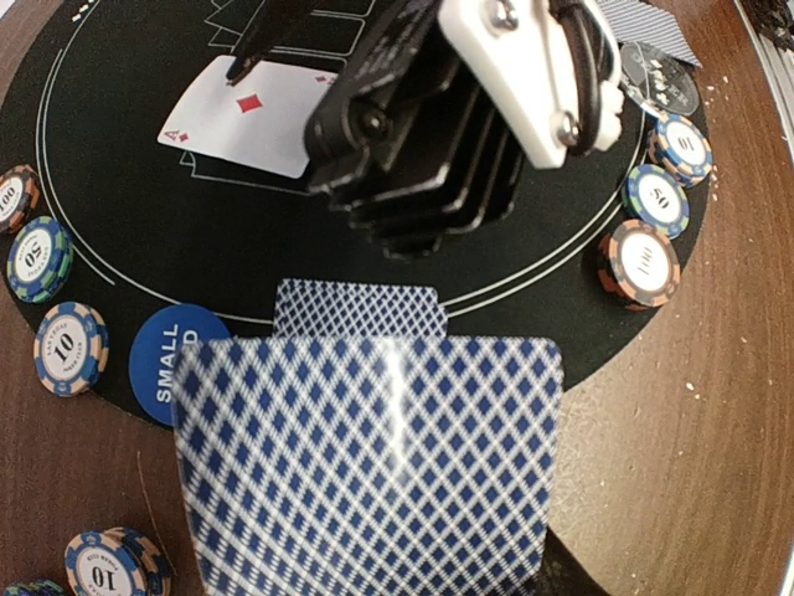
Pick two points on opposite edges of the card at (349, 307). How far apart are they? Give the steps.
Physical size ≈ 6.4 cm
Opposite edges: (276, 307), (443, 309)
Size in pixels = √((443 - 276)² + (309 - 307)²) = 167 px
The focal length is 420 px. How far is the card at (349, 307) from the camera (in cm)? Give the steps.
Depth = focal length × physical size / size in pixels = 420 × 6.4 / 167 = 16.1 cm
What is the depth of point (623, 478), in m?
0.156
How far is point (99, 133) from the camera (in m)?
0.167
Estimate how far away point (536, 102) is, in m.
0.061
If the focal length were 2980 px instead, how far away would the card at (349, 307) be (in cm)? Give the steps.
Depth = focal length × physical size / size in pixels = 2980 × 6.4 / 167 = 114.2 cm
